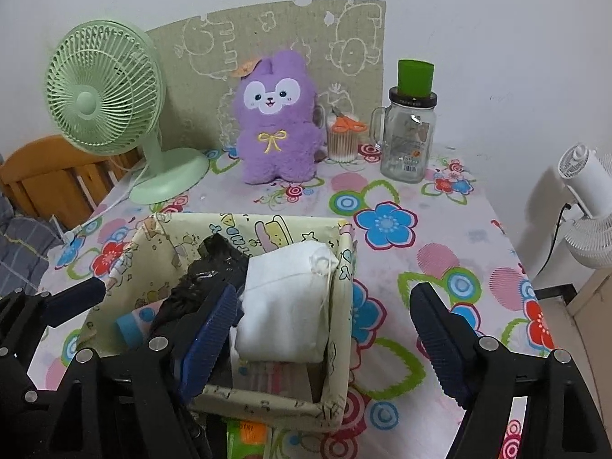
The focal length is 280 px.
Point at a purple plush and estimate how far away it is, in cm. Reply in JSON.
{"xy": [275, 120], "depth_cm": 39.9}
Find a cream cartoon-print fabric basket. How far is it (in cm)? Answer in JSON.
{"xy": [280, 402], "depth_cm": 11.9}
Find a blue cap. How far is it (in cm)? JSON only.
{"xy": [130, 327], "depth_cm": 16.7}
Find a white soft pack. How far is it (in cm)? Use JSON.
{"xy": [289, 302], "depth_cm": 18.0}
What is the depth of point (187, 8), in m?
0.364
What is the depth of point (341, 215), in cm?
37.7
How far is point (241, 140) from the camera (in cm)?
42.0
